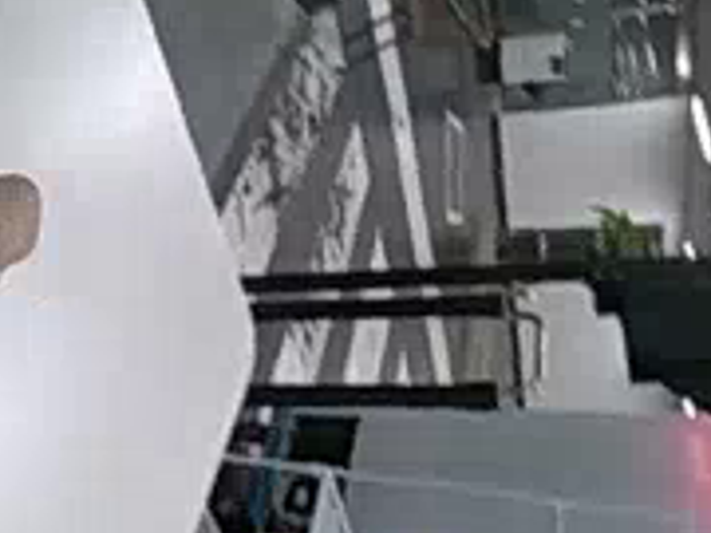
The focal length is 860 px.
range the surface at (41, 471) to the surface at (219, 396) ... 23 centimeters
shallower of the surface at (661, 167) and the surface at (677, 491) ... the surface at (677, 491)
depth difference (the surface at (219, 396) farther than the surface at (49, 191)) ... 21 centimeters
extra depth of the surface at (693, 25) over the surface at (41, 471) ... 728 centimeters
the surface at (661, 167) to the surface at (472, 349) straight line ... 260 centimeters
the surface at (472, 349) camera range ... 722 centimeters
